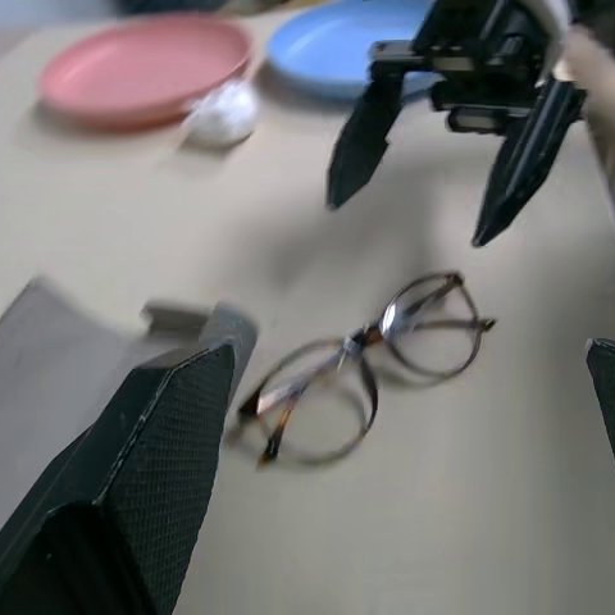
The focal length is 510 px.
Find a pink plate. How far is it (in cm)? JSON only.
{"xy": [90, 90], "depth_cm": 46.6}
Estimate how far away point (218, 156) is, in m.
0.381
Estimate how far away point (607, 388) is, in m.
0.094
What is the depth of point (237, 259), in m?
0.304
